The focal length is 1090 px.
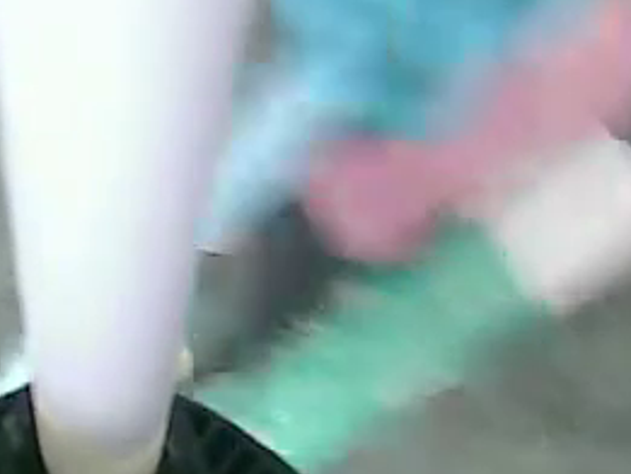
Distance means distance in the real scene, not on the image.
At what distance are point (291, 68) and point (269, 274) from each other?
36 millimetres

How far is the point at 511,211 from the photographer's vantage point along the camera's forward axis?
18.0cm

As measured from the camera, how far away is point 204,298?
184mm

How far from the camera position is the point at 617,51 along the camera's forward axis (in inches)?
6.68

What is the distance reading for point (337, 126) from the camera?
168mm

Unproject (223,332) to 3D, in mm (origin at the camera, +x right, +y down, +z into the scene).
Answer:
(-16, 16, 186)

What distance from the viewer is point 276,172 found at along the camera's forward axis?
171 millimetres

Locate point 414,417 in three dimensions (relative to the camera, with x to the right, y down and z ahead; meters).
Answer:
(0.017, 0.032, 0.194)

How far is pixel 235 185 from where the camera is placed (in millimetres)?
171

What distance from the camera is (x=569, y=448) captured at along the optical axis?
0.651ft

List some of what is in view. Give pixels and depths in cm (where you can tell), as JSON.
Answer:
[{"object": "white pen", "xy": [107, 39]}, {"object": "tag", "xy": [518, 136], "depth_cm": 17.3}]

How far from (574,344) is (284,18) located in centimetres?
7.6

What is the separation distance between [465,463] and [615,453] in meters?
0.03

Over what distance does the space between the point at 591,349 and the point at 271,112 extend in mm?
71

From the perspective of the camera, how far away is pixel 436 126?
0.558 ft
